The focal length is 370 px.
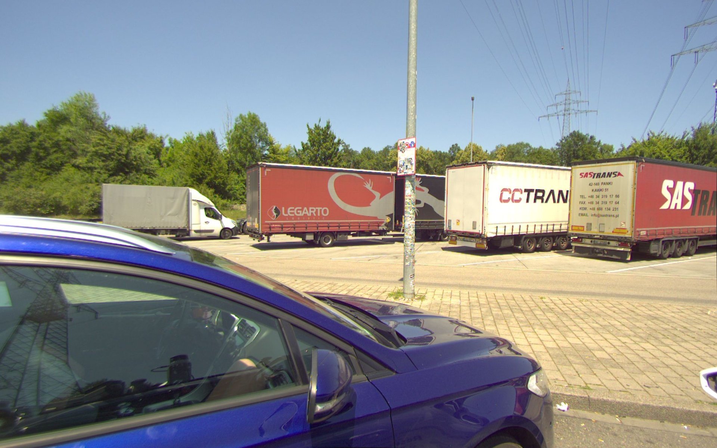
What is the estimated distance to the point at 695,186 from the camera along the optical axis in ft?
56.1

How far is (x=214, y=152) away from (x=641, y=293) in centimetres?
3993

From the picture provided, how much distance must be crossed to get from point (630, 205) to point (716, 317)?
33.9 feet

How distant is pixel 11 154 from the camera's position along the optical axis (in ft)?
121

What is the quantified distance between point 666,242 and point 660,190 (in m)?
2.41

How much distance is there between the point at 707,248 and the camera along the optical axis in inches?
740

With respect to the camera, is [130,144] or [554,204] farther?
[130,144]

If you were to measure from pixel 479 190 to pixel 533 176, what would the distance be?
137 inches

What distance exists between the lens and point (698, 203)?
57.2 feet

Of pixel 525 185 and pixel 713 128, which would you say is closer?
pixel 525 185

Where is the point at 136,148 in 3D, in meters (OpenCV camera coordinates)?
(-23.97, -8.08, 39.31)

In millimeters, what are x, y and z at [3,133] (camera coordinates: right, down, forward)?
(-36024, -9021, 36993)

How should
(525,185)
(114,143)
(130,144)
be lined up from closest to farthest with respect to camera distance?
(525,185) → (114,143) → (130,144)

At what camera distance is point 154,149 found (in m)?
44.3

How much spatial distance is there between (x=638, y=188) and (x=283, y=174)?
593 inches

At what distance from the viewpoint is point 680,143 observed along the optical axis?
3703cm

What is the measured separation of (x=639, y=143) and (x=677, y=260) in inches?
1240

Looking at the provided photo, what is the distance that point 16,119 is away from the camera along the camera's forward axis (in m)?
41.4

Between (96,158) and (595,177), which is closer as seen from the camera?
(595,177)

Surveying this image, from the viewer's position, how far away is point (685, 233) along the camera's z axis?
1688 cm

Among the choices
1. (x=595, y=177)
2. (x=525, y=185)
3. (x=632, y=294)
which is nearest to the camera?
(x=632, y=294)

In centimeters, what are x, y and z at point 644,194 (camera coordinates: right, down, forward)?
(1135, -124, 1475)

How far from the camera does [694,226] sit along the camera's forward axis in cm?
1734
